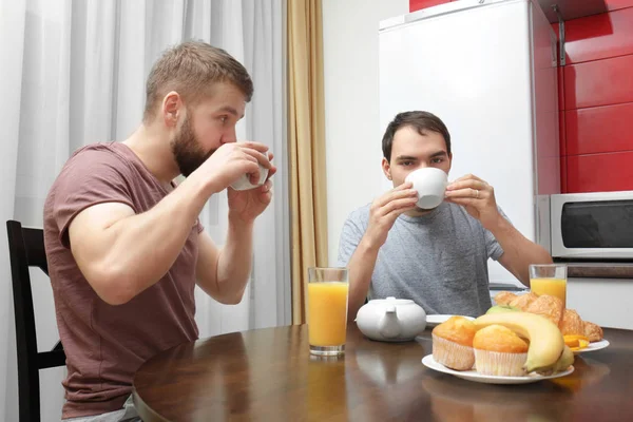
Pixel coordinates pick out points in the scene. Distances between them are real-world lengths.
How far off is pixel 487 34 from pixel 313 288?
1.80 meters

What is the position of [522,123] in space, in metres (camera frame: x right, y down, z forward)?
(0.86, -0.36, 2.27)

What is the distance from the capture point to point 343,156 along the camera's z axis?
10.8ft

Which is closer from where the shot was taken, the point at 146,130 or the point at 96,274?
the point at 96,274

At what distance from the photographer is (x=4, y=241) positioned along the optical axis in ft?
5.41

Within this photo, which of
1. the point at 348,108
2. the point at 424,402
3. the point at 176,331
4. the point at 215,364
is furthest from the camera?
the point at 348,108

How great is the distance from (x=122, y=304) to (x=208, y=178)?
1.02 ft

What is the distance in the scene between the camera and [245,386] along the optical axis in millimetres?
732

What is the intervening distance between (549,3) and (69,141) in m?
2.16

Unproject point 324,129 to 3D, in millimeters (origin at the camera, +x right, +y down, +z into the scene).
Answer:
(48, -500, 3342)

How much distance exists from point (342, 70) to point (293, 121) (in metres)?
0.50

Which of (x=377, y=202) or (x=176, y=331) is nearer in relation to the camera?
(x=176, y=331)

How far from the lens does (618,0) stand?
2582 millimetres

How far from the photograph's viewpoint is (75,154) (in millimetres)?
1179

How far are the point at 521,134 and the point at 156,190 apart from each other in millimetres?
1608

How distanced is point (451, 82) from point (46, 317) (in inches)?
73.2

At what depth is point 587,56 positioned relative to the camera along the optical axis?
105 inches

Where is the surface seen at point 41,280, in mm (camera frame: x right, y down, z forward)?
(-891, 224, 1773)

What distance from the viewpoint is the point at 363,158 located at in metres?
3.21

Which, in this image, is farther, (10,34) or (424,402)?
(10,34)

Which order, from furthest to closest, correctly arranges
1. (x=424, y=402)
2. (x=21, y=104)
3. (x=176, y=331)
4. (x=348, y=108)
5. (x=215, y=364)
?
(x=348, y=108)
(x=21, y=104)
(x=176, y=331)
(x=215, y=364)
(x=424, y=402)

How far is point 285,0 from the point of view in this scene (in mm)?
3111

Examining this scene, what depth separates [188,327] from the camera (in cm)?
126
